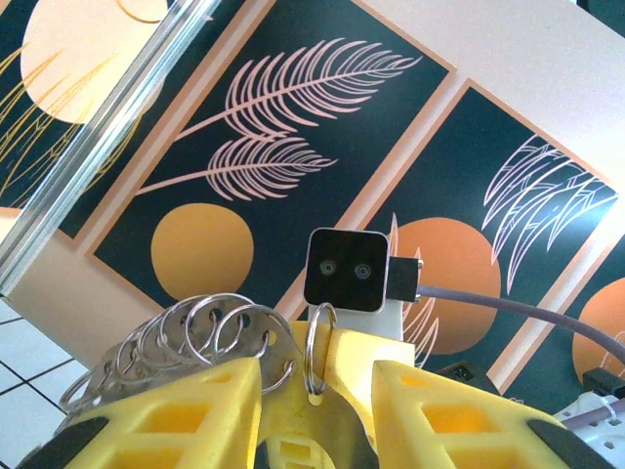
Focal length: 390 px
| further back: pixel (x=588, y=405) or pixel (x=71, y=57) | pixel (x=71, y=57) |
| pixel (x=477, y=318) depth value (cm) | 64 |
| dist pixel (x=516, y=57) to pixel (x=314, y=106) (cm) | 34 |
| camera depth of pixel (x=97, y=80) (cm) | 59 |
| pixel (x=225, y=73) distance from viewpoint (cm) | 65 |
